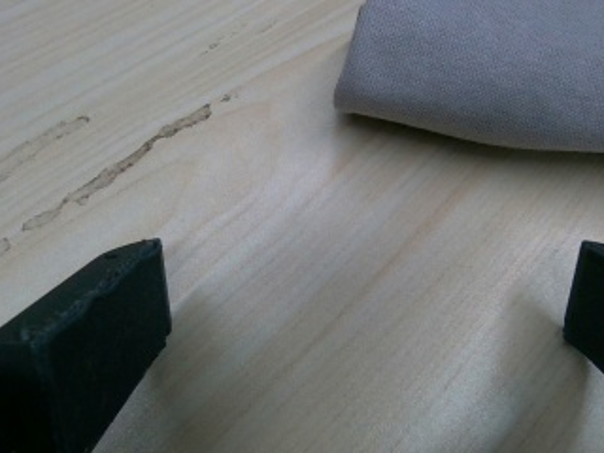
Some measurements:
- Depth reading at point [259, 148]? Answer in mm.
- 124 millimetres
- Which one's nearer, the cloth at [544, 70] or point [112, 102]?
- The cloth at [544, 70]
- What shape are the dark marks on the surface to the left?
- Thin, irregular streaks
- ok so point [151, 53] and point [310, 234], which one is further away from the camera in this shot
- Point [151, 53]
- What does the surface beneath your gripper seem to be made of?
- It seems to be made of light-coloured wood or a wood-grain laminate.
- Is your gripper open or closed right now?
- My gripper is open, with a wide gap between its two fingers.
